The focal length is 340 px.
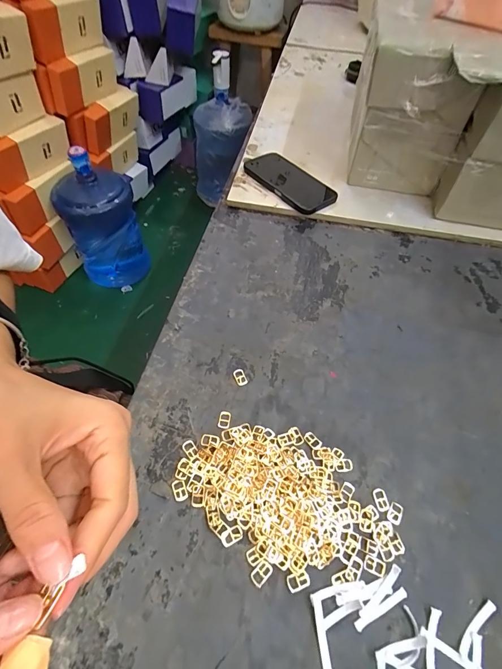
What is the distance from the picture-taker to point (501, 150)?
441 millimetres

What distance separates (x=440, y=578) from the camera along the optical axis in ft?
0.925

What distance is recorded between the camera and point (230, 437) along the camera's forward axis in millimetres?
339

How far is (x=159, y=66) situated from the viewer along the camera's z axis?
1.350 m

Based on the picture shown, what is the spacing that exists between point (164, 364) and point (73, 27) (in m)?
1.336

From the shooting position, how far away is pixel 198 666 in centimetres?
24.3

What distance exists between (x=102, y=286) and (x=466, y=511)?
136.5 cm

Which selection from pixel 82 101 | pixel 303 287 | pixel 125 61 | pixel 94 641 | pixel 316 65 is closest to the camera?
pixel 94 641

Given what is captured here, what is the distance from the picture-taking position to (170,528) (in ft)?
0.959

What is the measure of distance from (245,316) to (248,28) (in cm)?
179.0

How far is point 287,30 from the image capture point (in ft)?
5.280

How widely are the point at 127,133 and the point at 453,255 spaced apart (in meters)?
1.395

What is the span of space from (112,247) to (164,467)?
3.957 feet

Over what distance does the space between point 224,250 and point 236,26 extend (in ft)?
5.465

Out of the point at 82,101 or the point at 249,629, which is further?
the point at 82,101

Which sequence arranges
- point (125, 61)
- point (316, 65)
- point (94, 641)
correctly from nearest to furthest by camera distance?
point (94, 641), point (316, 65), point (125, 61)

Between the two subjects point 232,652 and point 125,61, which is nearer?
point 232,652

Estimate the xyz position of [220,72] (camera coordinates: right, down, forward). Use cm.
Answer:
(-13.4, -114.2, 146.2)

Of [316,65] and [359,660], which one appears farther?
[316,65]

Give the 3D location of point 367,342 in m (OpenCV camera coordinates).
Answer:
(0.145, 0.009, 0.416)

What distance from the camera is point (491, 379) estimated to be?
0.394 metres

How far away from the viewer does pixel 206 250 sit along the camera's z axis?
1.661 ft

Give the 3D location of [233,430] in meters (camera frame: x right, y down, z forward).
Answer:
(-0.018, 0.098, 0.342)
